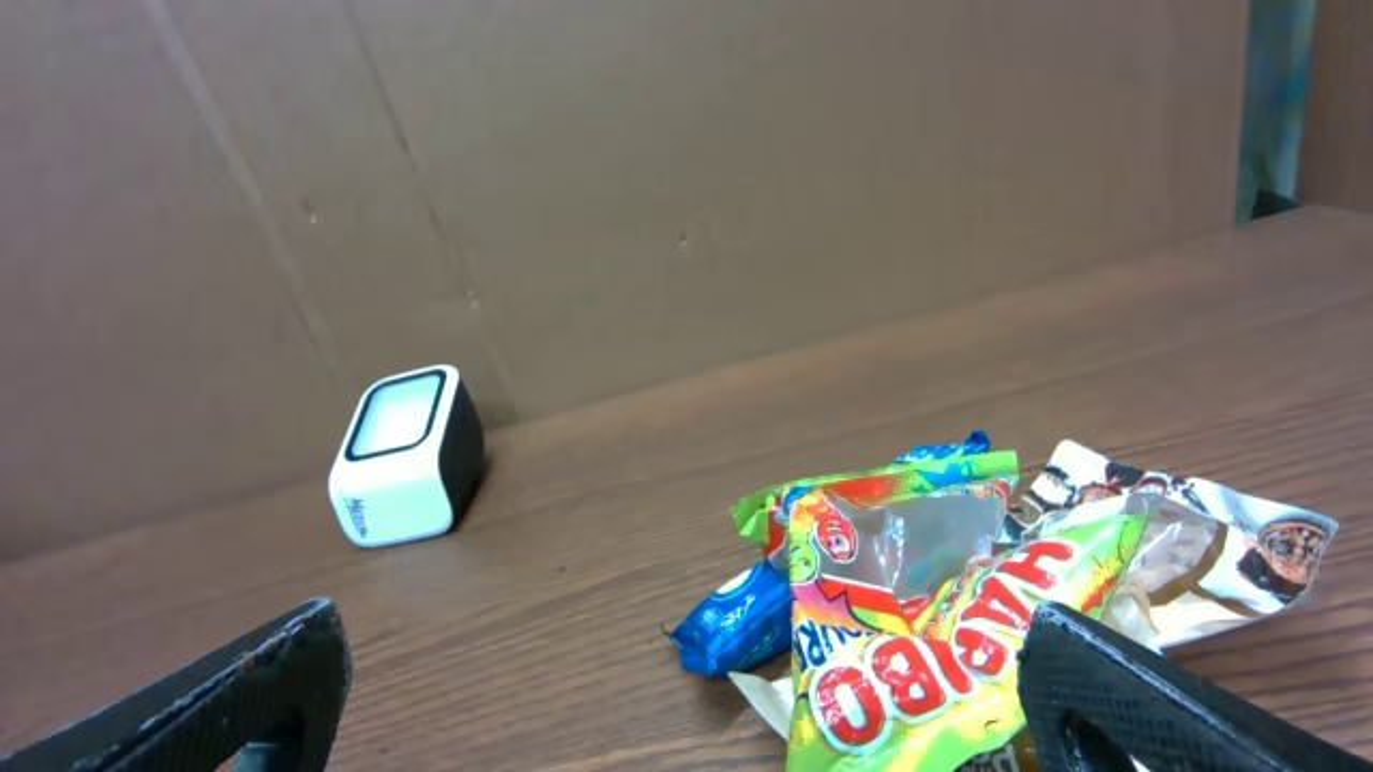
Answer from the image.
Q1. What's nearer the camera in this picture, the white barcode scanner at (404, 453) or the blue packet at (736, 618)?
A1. The blue packet

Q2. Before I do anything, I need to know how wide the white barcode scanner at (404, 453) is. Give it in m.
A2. Approximately 0.117 metres

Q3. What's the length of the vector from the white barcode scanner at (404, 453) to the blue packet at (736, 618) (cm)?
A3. Approximately 30.4 centimetres

